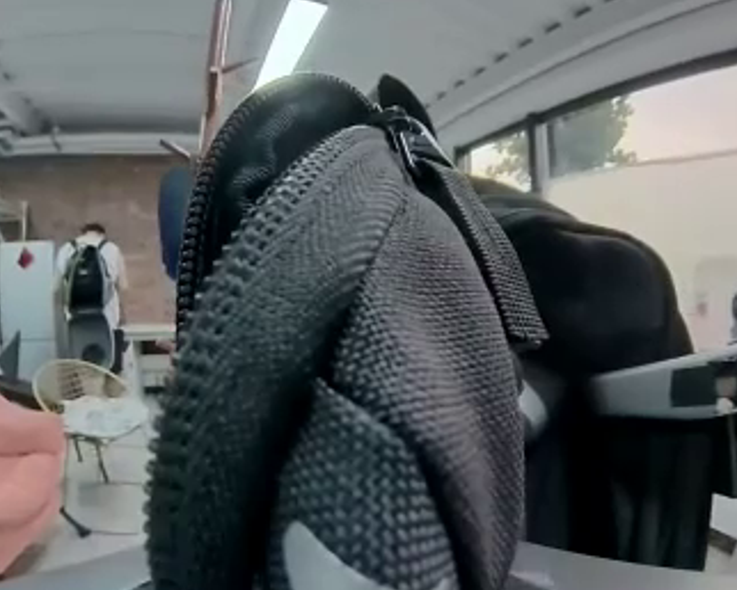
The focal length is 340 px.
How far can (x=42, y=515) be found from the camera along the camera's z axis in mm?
774

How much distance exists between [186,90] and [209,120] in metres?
2.797

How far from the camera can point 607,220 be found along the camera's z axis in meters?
2.376

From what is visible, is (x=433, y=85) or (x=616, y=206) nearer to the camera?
(x=616, y=206)

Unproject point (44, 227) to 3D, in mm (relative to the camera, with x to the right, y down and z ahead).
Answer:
(-3081, -784, 2532)

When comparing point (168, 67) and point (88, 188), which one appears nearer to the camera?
point (168, 67)

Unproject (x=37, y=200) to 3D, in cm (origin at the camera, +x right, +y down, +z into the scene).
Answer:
(-315.7, -107.1, 249.9)

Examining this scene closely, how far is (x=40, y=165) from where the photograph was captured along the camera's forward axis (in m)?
2.504

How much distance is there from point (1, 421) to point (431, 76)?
3547mm

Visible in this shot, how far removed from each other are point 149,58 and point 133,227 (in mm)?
1589

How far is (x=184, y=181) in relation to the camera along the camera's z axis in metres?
0.558

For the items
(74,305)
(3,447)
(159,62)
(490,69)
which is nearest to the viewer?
(3,447)

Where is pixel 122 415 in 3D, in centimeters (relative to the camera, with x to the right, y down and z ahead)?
(-115.8, 54.4, 131.9)

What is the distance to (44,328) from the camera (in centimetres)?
213.4

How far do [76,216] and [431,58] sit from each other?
3.446 meters

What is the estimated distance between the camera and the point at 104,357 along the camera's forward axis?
6.243 feet

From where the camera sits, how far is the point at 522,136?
2855 millimetres

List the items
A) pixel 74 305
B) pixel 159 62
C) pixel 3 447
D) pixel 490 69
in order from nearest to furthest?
pixel 3 447
pixel 74 305
pixel 159 62
pixel 490 69

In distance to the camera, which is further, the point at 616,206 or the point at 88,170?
the point at 88,170

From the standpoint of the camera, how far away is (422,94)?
9.948 ft

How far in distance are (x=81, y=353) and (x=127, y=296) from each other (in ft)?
4.065

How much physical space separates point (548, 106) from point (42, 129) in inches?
178.02

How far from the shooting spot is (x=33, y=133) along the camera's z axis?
2315 mm
